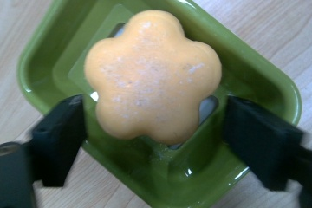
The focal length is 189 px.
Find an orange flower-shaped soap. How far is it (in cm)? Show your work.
Location: (152, 71)
Opposite edges: (100, 41), (199, 123)
Apparent size = √((199 − 100)² + (123 − 41)²) = 129 px
Real size ≈ 5.6 cm
Distance = focal length × real size ÷ apparent size = 189 × 5.6 ÷ 129 = 8.2 cm
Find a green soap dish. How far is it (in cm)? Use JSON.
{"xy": [250, 73], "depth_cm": 9.1}
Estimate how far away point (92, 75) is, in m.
0.082
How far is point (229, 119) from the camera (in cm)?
8.6
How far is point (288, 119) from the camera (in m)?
0.085
